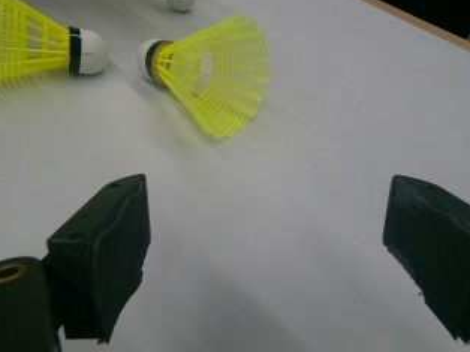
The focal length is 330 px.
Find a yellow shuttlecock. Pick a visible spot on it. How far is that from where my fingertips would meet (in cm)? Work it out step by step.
Where the fingertips would meet: at (264, 191), depth ≈ 11.2 cm
Yellow shuttlecock: at (234, 56), depth ≈ 19.2 cm
Ahead = object depth - fingertip depth = 19.2 - 11.2 = 8.0 cm
Right of the fingertips ≈ -1.2 cm
Down from the fingertips ≈ -7.5 cm
Total distance = √(ahead² + right² + down²) = √(8.0² + (-1.2)² + (-7.5)²) = 11.0 cm
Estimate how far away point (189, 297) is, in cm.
12.9
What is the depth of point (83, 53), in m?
0.195
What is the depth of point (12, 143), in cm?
16.4
